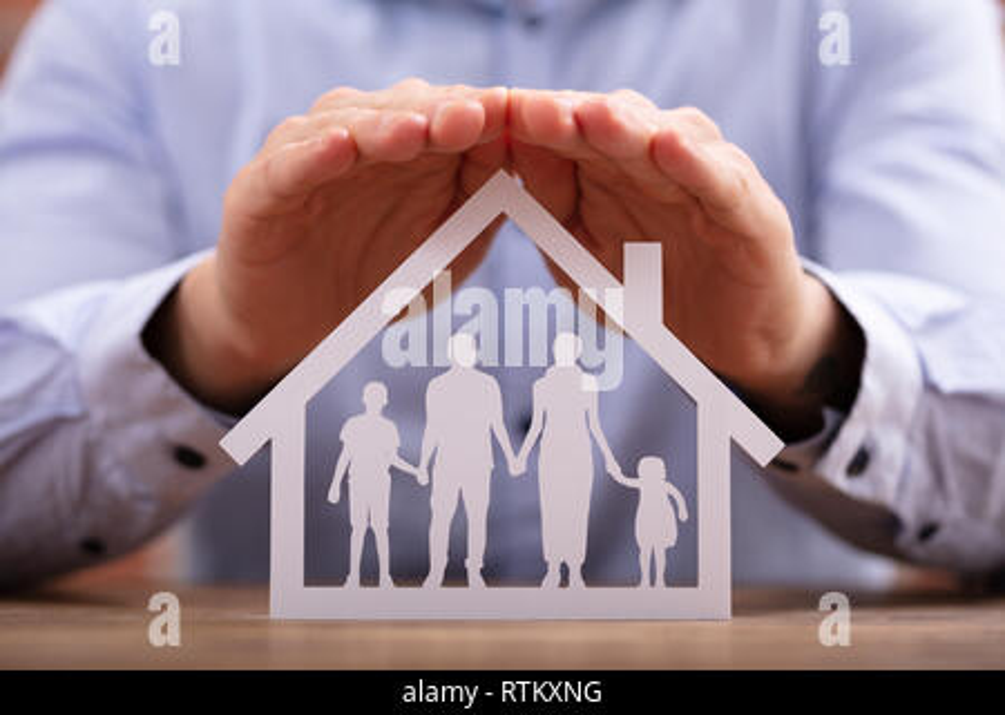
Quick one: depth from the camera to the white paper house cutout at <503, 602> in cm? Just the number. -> 55.2
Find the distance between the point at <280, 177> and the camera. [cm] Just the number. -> 54.5
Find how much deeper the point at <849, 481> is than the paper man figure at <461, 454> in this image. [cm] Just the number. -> 9.4
